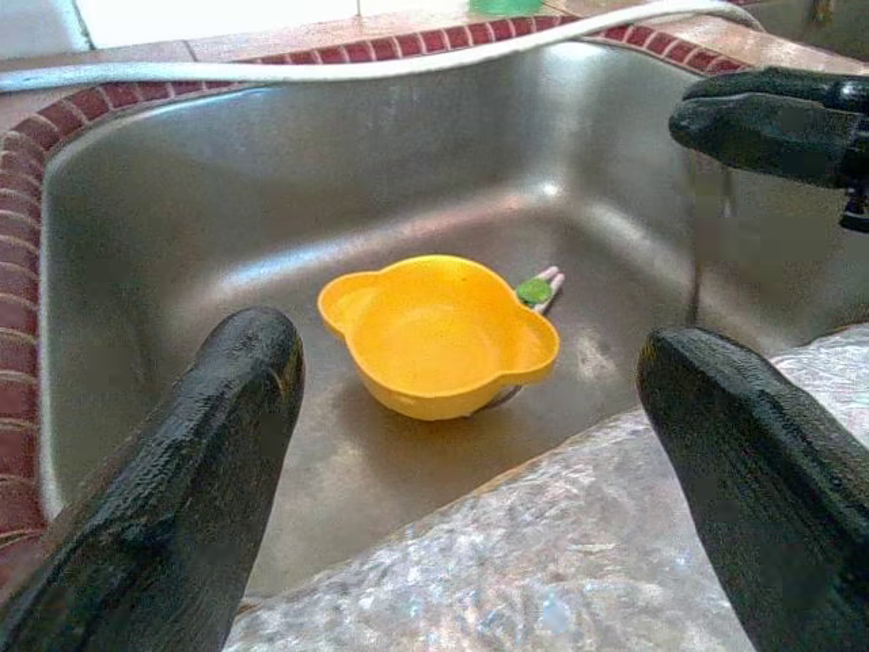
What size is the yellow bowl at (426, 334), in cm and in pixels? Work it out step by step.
Real span ~ 11.0 cm
Edges: (358, 369), (514, 291)
Span in the image = sqrt((514 - 358)**2 + (369 - 291)**2) = 174 px
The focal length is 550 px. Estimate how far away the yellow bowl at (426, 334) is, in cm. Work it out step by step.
Distance from the camera = focal length * real span / span in the image = 550 * 11.0 / 174 = 34.8 cm
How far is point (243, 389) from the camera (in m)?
0.074
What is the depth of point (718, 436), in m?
0.078
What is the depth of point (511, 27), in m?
0.418
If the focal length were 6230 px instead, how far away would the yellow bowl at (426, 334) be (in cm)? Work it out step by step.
Distance from the camera = focal length * real span / span in the image = 6230 * 11.0 / 174 = 393.9 cm
